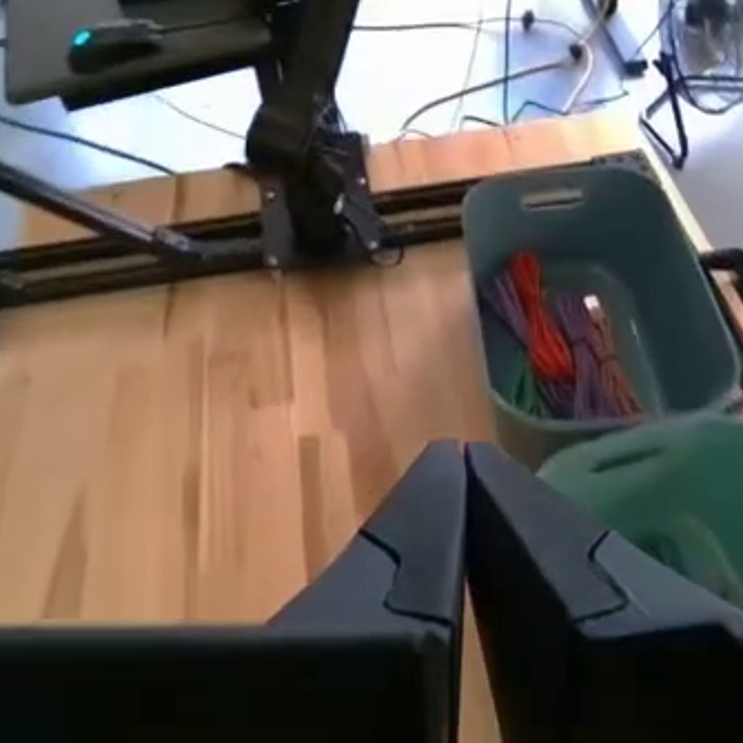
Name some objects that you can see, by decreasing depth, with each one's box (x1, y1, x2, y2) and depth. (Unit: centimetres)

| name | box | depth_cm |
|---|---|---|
| black computer mouse | [67, 20, 164, 73] | 95.5 |
| green plastic bin | [464, 166, 739, 468] | 72.3 |
| purple cable bundle | [479, 271, 574, 417] | 71.6 |
| red cable bundle | [508, 253, 574, 381] | 68.0 |
| purple cable bundle | [552, 293, 621, 419] | 66.2 |

